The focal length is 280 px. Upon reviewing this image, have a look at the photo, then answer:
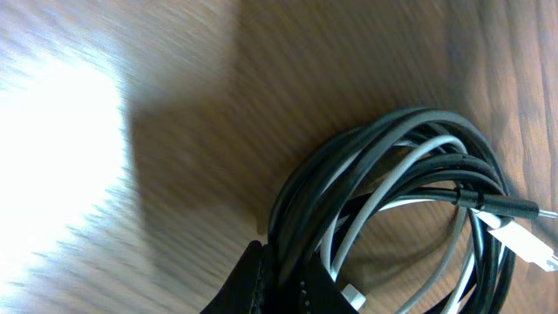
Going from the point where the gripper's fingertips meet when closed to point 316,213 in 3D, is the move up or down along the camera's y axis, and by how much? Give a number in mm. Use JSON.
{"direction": "up", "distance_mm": 17}

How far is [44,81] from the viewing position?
0.07 m

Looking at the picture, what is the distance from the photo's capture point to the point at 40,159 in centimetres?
7.5

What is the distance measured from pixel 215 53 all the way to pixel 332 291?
0.07 metres

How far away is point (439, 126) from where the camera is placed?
10.5cm

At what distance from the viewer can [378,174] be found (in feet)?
0.36

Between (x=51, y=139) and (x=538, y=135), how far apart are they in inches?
7.66

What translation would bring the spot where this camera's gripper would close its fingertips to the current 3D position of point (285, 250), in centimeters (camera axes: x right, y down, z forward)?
(0.2, -0.6, -1.1)

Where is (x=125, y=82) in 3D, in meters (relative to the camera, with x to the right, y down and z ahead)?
(-0.041, -0.020, 0.075)

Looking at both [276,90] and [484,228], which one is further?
[484,228]

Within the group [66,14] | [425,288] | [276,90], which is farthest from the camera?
[425,288]

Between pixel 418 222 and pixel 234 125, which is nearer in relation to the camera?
pixel 234 125

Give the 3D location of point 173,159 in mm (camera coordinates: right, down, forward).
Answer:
(-33, 1, 86)

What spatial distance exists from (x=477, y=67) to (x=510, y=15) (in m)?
0.02

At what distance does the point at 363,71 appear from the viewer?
94 mm

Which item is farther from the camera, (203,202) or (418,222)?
(418,222)

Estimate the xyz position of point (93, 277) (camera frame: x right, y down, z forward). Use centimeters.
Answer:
(-6.2, 4.0, 9.3)

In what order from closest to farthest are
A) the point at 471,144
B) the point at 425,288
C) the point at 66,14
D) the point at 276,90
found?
the point at 66,14 → the point at 276,90 → the point at 471,144 → the point at 425,288

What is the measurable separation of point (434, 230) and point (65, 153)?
0.498 feet

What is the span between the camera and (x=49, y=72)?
69 millimetres

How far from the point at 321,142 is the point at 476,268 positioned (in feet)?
0.35

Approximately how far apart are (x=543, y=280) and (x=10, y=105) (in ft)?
0.96

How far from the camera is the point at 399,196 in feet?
0.34

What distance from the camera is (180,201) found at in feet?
0.30

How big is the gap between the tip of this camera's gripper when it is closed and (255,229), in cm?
1.5

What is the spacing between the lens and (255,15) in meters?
0.08

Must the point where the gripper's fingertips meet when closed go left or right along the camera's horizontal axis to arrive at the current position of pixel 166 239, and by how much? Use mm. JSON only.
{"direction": "left", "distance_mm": 38}
